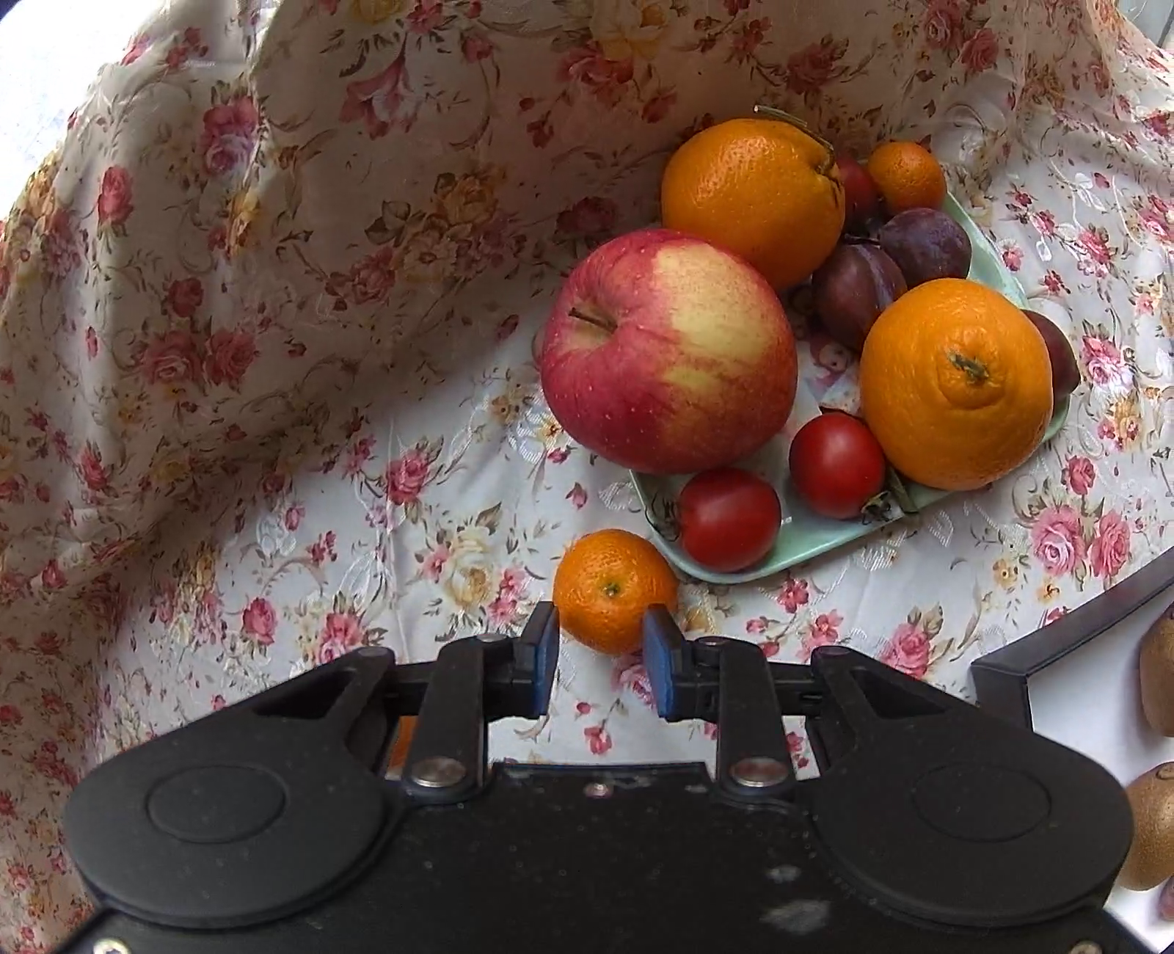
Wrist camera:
How wide does the apple near <666, 365> measure? Tell me briefly. The true width of the apple near <666, 365> is 3.0 in.
What depth does the camera see the green tray near <808, 534> at? Tell me briefly. The green tray near <808, 534> has a depth from the camera of 7.0 in.
What's the depth to the red cherry tomato near <727, 511>? Tell me briefly. In camera coordinates, the red cherry tomato near <727, 511> has a depth of 6.4 in.
How far is the apple near <666, 365> from where the picture was taken? Tell me briefly. The range from the camera to the apple near <666, 365> is 5.2 in.
